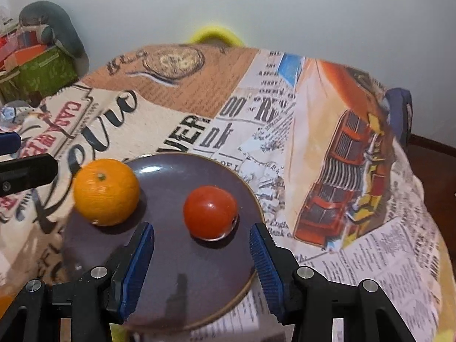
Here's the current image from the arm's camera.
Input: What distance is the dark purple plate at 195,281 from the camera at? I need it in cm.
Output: Approximately 17.6 cm.
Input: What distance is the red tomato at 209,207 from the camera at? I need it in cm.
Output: Approximately 18.0 cm.
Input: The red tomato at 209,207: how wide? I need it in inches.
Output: I'd put it at 1.7 in.
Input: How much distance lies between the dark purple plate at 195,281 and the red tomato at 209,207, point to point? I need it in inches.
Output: They're about 2.5 in apart.
